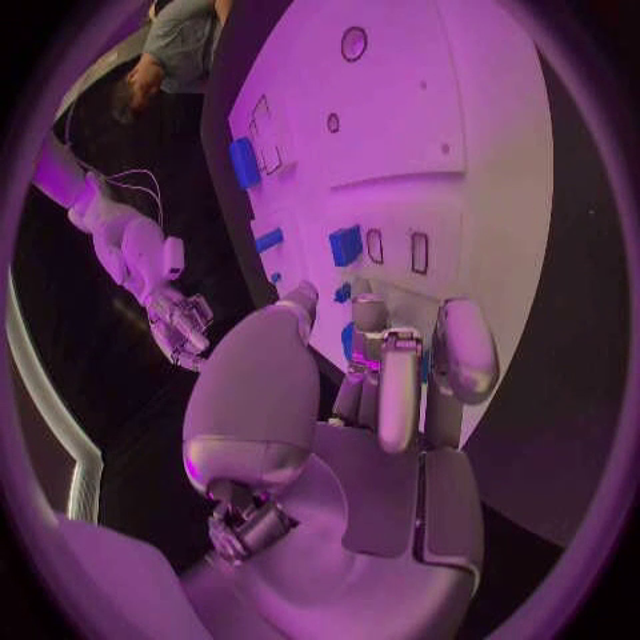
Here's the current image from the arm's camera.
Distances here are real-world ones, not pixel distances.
Operator: What is the direct line distance between pixel <228, 167> and pixel <439, 231>? A rough figure will do.
Robot: About 17 inches.
Operator: What is the direct line distance between pixel <398, 198> and pixel <480, 287>? A rough figure will do.
Robot: About 3 inches.
Operator: What is the direct line distance between pixel <300, 227> and pixel <318, 272>? A rough figure will do.
Robot: About 2 inches.
Operator: Can you tell if pixel <318, 272> is closer to the camera than pixel <439, 231>? Answer yes or no.
Robot: No.
Operator: Figure out whether pixel <300, 227> or pixel <398, 198> is nearer the camera.
Robot: Pixel <398, 198>.
Operator: camera-to-pixel <228, 167> minus camera-to-pixel <480, 287>? A rough figure will do.
Robot: About 9 inches.
Operator: depth of pixel <419, 216>
A rough figure will do.
Robot: About 4 inches.
